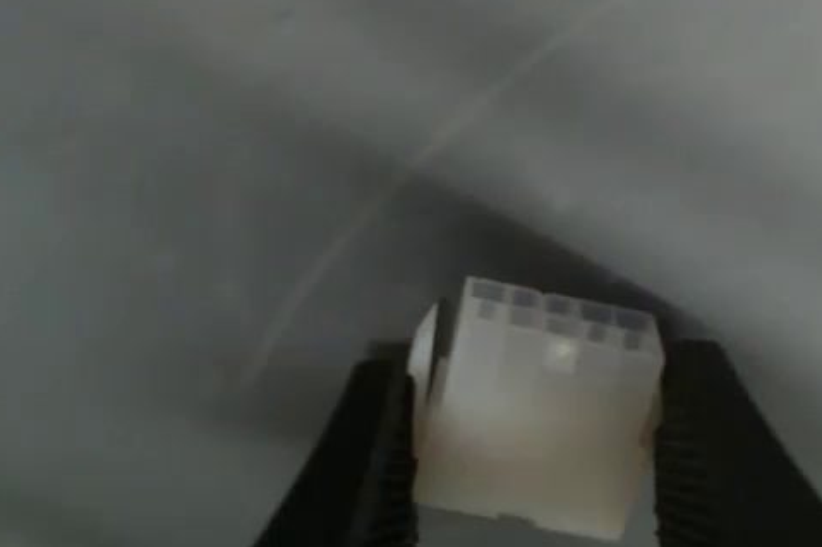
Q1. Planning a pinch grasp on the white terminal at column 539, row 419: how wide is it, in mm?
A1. Just about 25 millimeters.

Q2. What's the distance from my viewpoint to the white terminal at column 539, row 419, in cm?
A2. 11.6 centimeters from the camera.

